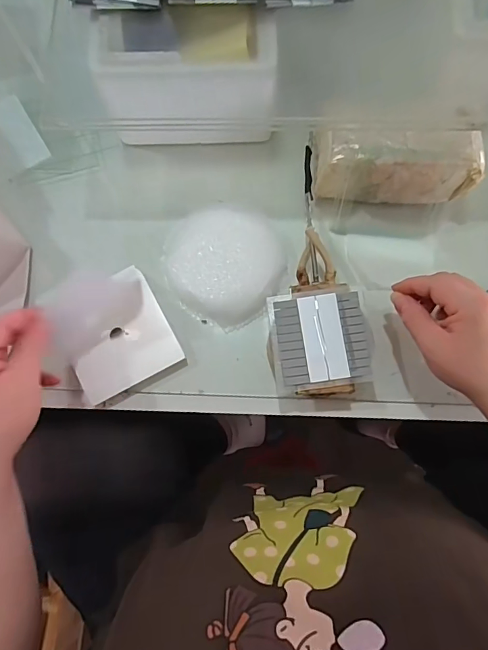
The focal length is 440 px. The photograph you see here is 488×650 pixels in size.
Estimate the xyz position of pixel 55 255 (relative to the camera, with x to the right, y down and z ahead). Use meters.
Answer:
(-0.196, -0.072, 0.455)

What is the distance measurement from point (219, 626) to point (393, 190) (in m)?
0.388

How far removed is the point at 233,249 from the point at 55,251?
0.186 metres

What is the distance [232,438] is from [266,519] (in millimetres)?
407

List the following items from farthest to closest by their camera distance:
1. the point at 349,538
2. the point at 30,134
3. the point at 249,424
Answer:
the point at 249,424, the point at 30,134, the point at 349,538

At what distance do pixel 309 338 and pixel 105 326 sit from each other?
19.6 cm

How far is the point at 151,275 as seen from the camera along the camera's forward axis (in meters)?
0.440

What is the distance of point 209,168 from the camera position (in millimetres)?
478

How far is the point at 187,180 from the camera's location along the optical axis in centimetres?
47.7

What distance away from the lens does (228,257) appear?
0.445 metres

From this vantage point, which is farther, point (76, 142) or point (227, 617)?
point (76, 142)

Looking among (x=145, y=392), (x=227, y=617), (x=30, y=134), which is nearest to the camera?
(x=227, y=617)

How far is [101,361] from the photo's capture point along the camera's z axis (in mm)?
419

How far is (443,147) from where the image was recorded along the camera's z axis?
0.398 metres

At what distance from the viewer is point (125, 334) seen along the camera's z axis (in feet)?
1.387

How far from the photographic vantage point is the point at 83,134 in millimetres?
488

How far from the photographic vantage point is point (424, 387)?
1.391ft

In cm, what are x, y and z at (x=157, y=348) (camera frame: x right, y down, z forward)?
(-8.3, 2.3, 42.3)

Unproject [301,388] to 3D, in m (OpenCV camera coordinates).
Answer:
(0.051, 0.056, 0.385)

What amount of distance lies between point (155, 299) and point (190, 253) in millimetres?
62

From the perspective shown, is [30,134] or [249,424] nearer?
[30,134]

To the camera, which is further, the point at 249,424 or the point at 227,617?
the point at 249,424

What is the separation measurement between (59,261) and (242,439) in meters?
0.426
